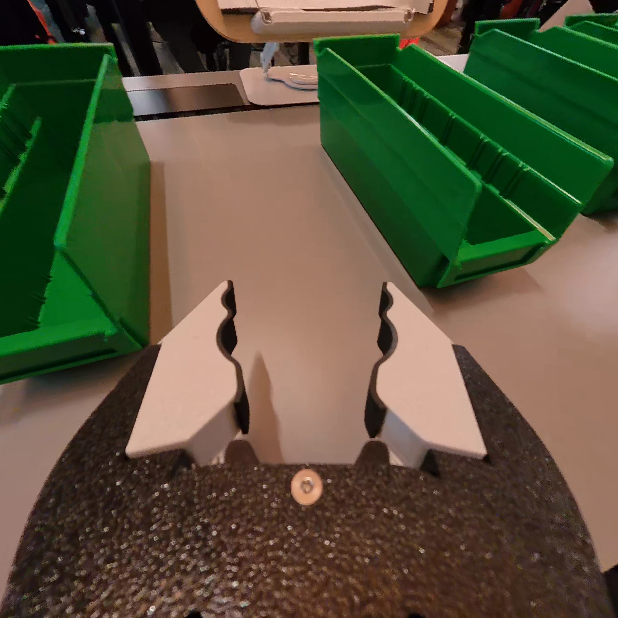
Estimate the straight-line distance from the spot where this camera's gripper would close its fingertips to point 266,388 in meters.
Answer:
0.081

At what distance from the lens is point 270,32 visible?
32.1 cm

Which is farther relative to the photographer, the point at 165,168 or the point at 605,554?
the point at 165,168

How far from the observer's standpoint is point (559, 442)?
0.168m

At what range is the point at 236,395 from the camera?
2.83 inches

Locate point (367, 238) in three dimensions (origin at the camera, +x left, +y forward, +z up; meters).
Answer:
(-0.060, 0.266, 0.073)

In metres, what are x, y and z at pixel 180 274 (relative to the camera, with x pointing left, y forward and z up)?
(0.115, 0.232, 0.031)

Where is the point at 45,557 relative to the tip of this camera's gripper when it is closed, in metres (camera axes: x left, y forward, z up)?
(0.045, -0.108, -0.057)

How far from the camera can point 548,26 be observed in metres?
2.208

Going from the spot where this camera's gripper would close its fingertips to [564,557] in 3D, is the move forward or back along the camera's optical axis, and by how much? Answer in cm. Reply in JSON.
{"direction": "back", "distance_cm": 10.8}

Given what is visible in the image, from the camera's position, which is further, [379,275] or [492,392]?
[379,275]

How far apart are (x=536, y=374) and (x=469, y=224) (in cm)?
14.7

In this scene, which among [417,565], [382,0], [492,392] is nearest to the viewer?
[417,565]

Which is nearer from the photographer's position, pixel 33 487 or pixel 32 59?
pixel 33 487

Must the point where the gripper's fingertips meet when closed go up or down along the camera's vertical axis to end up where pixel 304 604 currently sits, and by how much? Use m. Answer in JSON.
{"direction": "down", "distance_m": 0.057}

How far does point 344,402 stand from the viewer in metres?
0.178

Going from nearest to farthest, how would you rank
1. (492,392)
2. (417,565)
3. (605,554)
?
(417,565), (492,392), (605,554)

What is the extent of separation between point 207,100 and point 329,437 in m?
0.529

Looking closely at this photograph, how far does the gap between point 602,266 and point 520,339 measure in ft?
0.467

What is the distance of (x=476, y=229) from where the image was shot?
0.817 ft

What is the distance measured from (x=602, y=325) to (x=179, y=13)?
1.930 metres

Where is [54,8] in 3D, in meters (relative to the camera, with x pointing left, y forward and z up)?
(1.129, 1.149, 1.331)

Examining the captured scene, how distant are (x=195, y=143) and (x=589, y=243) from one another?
48.2cm

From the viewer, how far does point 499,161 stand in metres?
0.217

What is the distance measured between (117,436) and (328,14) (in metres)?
0.472

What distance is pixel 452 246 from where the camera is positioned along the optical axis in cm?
17.1

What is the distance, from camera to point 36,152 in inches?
9.76
